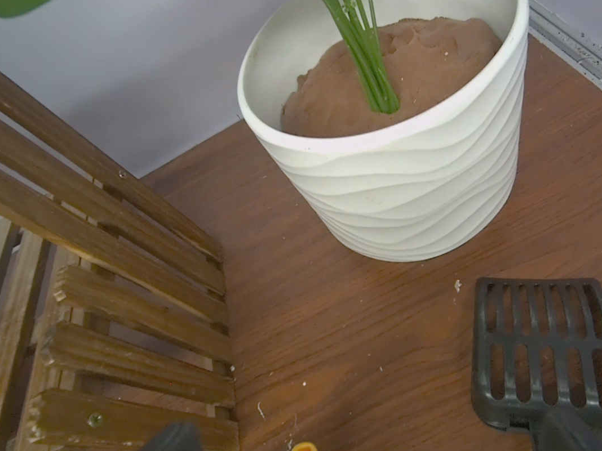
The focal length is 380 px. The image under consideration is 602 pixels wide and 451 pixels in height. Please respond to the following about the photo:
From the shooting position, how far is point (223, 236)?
0.47 m

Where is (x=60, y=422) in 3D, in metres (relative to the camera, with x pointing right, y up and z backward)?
(-0.122, -0.095, -0.217)

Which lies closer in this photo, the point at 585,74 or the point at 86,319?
the point at 86,319

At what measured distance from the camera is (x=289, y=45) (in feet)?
1.09

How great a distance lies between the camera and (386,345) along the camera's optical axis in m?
0.32

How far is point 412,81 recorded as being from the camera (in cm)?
28.8

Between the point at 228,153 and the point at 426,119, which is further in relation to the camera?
the point at 228,153

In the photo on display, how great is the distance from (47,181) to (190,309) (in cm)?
14.8

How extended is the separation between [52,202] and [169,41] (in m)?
0.29

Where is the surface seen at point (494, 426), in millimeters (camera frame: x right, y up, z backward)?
(133, -128, -244)

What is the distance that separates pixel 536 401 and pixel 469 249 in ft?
0.43

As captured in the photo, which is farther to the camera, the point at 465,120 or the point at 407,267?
the point at 407,267

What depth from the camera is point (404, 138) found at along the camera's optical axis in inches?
7.92

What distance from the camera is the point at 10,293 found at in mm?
304

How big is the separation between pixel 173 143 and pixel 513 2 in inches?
18.84

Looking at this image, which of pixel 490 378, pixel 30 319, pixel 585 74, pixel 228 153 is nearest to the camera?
pixel 490 378

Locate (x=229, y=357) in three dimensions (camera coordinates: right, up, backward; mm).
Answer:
(-65, -118, -377)

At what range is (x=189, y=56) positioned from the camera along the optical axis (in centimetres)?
50.5

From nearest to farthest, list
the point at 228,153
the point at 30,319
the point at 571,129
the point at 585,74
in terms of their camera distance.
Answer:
the point at 30,319 → the point at 571,129 → the point at 585,74 → the point at 228,153

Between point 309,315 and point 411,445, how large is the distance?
0.453ft

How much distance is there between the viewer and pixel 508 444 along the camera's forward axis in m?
0.25

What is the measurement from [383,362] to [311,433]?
3.14 inches

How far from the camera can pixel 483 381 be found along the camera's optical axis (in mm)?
248
